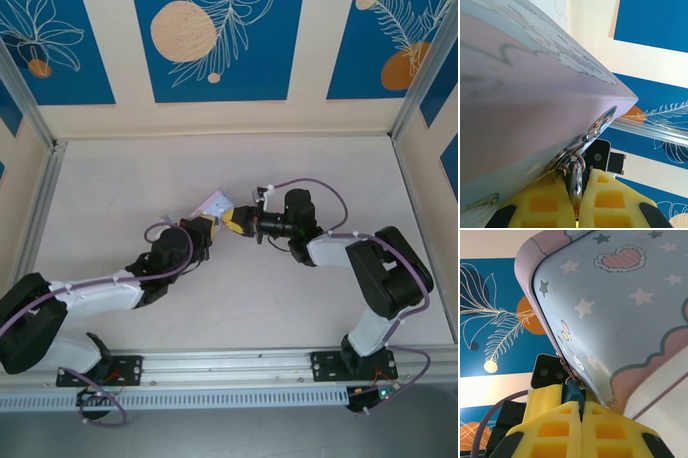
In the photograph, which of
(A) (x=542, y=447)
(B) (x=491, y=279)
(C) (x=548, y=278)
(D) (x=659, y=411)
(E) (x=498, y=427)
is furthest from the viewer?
(B) (x=491, y=279)

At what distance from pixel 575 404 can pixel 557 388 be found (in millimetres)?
42

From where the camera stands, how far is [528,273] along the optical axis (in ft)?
0.275

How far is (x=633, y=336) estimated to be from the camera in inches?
2.57

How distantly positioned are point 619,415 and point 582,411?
0.050 ft

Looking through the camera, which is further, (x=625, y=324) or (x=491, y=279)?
(x=491, y=279)

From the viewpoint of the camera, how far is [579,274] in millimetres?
79

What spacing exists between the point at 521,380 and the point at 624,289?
70.7 centimetres

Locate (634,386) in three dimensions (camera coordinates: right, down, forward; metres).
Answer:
(0.021, 0.015, 0.063)

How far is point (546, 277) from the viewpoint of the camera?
0.268 feet

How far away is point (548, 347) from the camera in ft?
2.317

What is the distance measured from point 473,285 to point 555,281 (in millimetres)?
677

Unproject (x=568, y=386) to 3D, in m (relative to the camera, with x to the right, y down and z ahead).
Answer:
(-0.004, 0.028, 0.122)

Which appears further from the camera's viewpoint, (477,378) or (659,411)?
(477,378)

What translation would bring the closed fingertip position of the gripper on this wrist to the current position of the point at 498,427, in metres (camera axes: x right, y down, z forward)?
(-0.072, 0.041, 0.073)

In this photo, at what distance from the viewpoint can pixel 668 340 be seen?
0.063 m

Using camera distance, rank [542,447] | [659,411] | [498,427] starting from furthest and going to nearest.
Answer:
[659,411]
[498,427]
[542,447]

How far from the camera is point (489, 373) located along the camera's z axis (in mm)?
708

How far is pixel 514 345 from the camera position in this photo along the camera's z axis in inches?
27.32

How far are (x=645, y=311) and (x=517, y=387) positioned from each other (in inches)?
28.71

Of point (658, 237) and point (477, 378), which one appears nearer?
point (658, 237)

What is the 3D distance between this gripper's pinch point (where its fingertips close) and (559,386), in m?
0.036

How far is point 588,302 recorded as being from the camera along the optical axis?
75mm

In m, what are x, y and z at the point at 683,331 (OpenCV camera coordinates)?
(0.038, -0.004, 0.063)

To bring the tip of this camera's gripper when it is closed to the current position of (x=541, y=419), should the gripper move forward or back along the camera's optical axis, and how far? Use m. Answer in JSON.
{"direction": "back", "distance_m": 0.022}

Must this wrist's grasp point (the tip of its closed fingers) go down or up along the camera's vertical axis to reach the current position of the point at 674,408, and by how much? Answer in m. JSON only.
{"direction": "down", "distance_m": 0.066}
